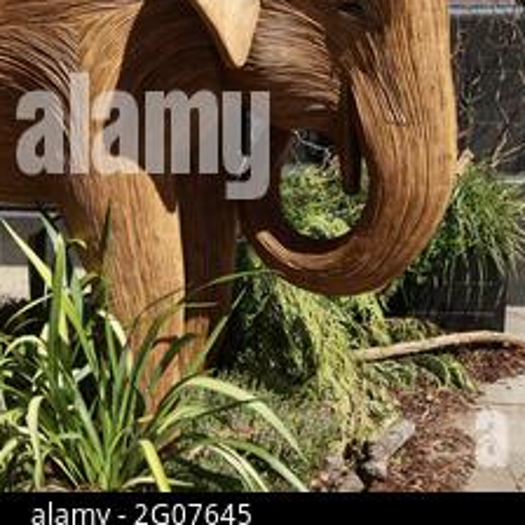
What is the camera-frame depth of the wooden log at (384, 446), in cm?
355.9
